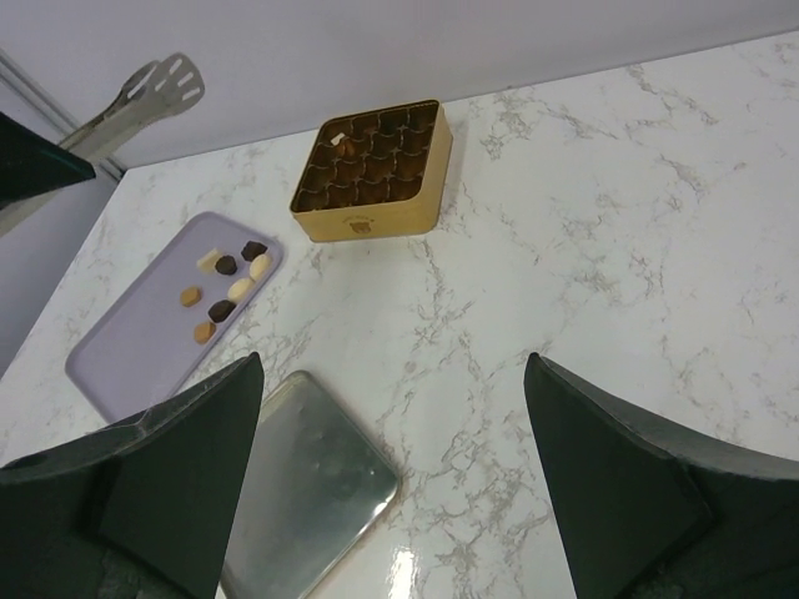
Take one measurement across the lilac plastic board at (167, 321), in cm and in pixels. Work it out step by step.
Physical span ≈ 30.9 cm
Edges: (94, 404), (250, 230)
Span in the image = sqrt((250 - 94)^2 + (404 - 230)^2) = 234 px
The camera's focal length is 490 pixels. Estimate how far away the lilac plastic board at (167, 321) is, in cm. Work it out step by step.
Depth = focal length * physical span / span in the image = 490 * 30.9 / 234 = 64.7 cm
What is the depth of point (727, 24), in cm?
58.2
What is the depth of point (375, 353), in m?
0.523
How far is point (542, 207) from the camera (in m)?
0.549
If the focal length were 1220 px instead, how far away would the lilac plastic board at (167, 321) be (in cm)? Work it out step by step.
Depth = focal length * physical span / span in the image = 1220 * 30.9 / 234 = 161.1 cm
